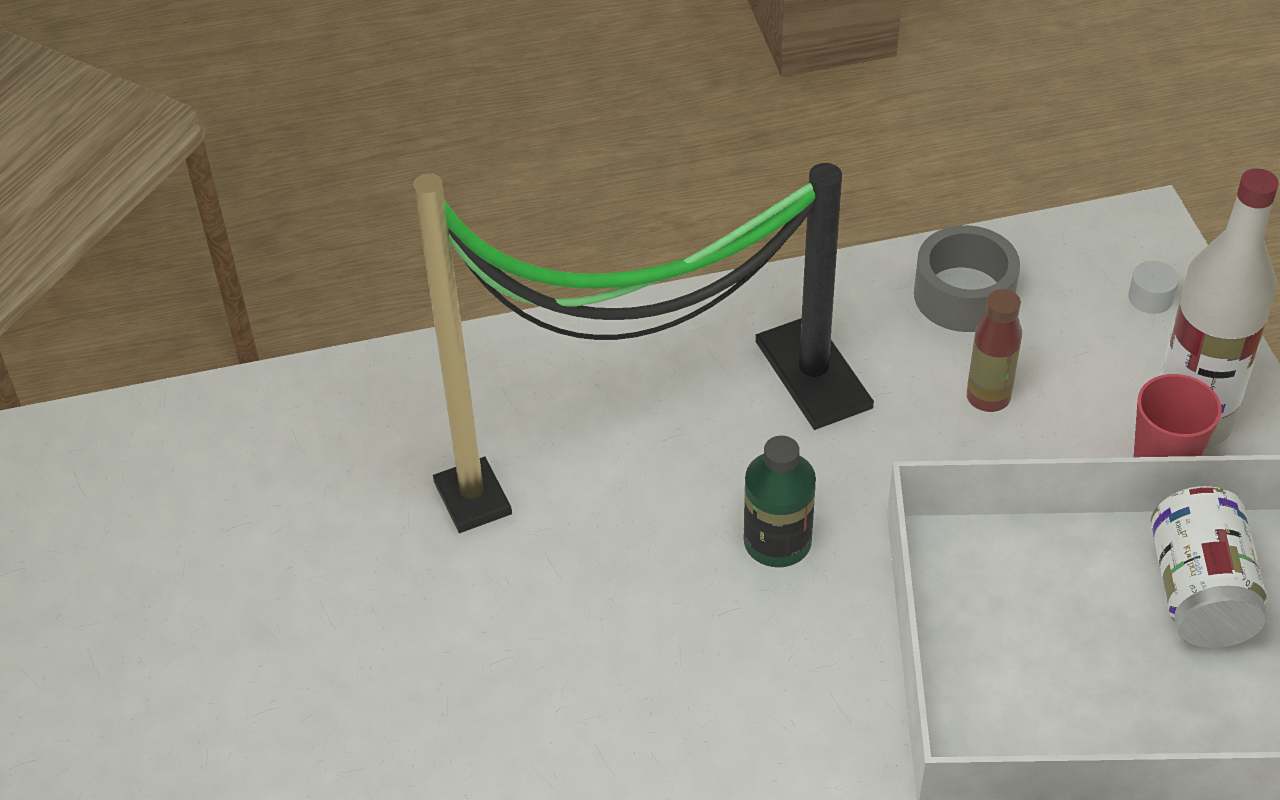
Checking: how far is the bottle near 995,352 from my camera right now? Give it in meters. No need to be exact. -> roughly 1.8 meters
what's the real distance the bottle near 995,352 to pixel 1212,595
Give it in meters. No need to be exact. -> roughly 0.3 meters
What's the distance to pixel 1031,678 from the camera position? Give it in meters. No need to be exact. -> roughly 1.7 meters
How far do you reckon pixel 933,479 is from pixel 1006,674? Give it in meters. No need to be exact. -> roughly 0.2 meters
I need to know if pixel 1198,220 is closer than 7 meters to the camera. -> yes
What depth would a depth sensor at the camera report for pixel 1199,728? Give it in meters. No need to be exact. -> roughly 1.7 meters
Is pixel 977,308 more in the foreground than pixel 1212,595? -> no
